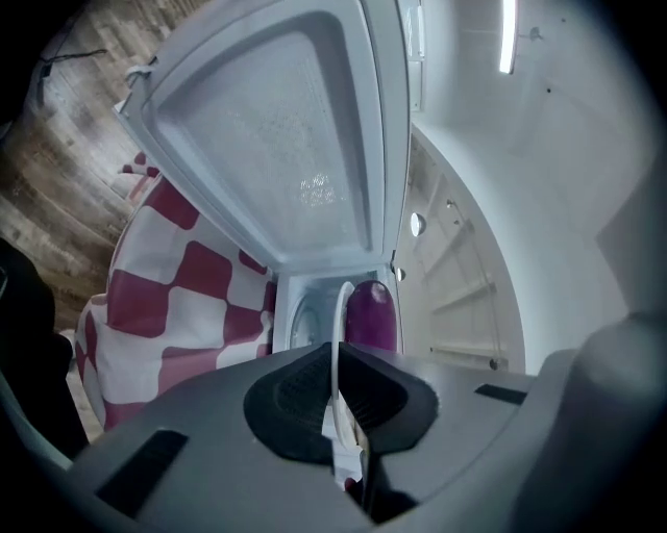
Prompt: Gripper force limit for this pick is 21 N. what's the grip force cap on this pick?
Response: 21 N

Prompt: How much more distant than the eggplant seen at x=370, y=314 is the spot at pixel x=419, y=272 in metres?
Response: About 4.804 m

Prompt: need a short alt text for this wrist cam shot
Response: Gripper reaching toward an open white compartment

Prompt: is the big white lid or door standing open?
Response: Yes, it's open

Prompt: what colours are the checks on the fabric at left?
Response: Dark red and white

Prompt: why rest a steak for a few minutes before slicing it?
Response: So it keeps more of its juices

